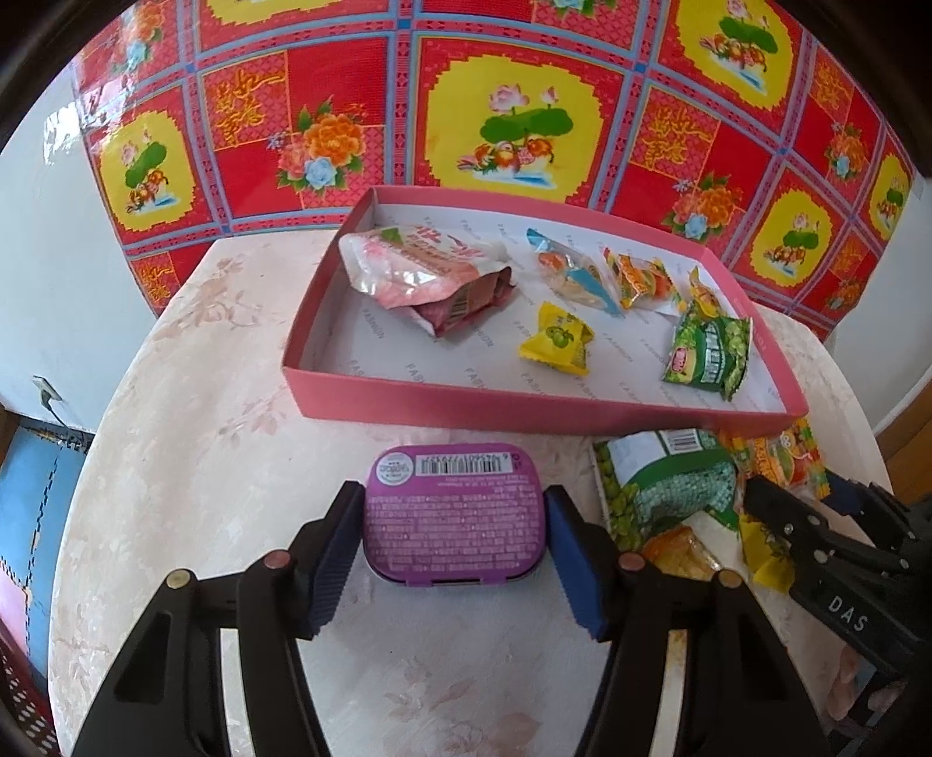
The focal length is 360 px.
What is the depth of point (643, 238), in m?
0.235
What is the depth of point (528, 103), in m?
0.165
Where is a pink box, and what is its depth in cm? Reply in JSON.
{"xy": [335, 316], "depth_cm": 17.3}
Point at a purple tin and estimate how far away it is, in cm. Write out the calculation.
Pixel: (451, 513)
Opposite edges: (364, 516), (544, 511)
Apparent size = √((544 - 364)² + (516 - 511)²) = 180 px
Physical size ≈ 5.6 cm
Distance = focal length × physical size / apparent size = 360 × 5.6 / 180 = 11.2 cm
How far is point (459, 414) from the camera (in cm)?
13.4
